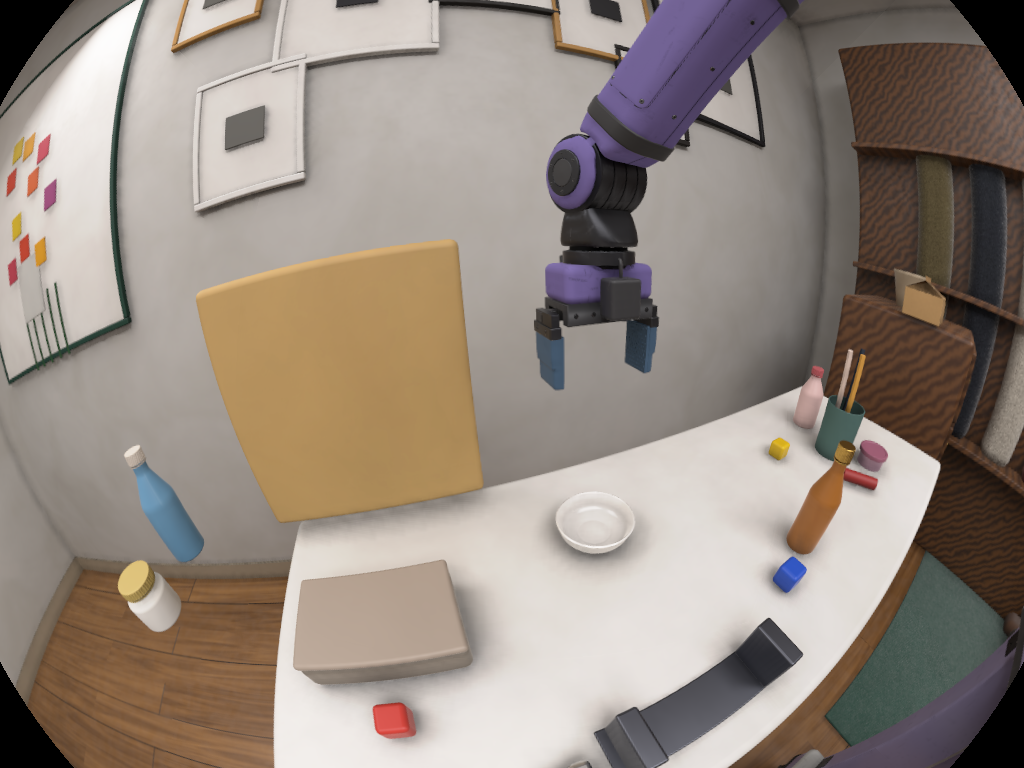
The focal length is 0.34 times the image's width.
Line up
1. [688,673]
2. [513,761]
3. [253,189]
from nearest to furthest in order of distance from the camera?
[513,761], [688,673], [253,189]

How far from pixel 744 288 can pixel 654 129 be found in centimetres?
140.7

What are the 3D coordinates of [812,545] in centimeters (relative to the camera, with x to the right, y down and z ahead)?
(41.0, 22.0, 31.8)

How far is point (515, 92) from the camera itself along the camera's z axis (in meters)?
0.74

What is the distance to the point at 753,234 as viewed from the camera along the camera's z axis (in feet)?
3.83

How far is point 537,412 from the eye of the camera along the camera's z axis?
1144 millimetres

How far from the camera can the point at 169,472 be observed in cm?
79.0

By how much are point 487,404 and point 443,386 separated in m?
0.65

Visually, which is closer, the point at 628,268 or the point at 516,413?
the point at 628,268

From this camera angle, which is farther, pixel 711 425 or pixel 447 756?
pixel 711 425

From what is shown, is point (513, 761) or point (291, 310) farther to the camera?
point (291, 310)

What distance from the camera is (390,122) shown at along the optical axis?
2.265 feet

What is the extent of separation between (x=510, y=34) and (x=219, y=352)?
1086 millimetres

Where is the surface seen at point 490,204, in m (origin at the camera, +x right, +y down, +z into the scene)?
(-0.058, -0.481, 0.857)

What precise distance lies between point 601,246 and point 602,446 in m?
1.11

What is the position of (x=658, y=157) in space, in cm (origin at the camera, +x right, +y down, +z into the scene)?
(11.7, -18.2, 22.4)

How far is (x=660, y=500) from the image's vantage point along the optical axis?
0.49 meters

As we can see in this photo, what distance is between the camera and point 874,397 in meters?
0.70

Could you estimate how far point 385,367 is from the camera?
40.3cm

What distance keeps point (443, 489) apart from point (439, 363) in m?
0.19

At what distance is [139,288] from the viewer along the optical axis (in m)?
0.58

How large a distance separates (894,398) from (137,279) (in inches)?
91.72

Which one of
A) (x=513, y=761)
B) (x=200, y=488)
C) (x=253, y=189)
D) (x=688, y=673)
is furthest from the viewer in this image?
(x=200, y=488)
